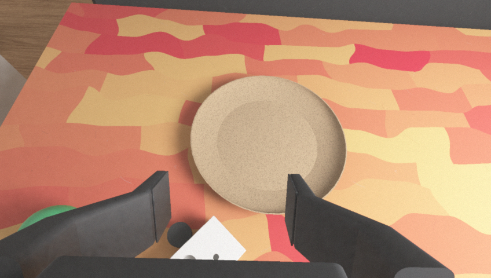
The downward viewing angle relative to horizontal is 61 degrees.
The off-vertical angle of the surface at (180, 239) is 90 degrees.
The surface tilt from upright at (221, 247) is 90 degrees.
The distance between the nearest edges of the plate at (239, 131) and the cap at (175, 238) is 4 centimeters.
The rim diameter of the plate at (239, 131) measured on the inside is 20 centimeters.
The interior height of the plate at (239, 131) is 2 centimeters.
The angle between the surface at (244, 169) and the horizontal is 0 degrees.
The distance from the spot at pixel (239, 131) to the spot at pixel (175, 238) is 15 centimeters.
